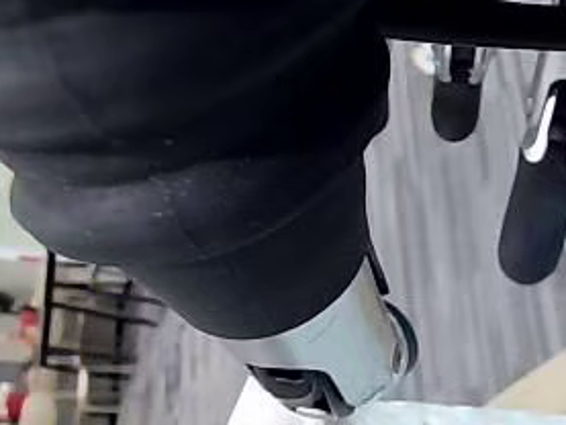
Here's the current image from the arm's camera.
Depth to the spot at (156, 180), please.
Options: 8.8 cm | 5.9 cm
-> 5.9 cm
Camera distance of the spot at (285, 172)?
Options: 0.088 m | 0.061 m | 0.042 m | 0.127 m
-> 0.061 m
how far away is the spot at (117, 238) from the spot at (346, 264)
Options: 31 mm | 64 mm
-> 31 mm
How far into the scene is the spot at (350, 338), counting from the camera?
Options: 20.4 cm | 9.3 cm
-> 9.3 cm
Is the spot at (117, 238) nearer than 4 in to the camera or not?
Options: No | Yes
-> Yes
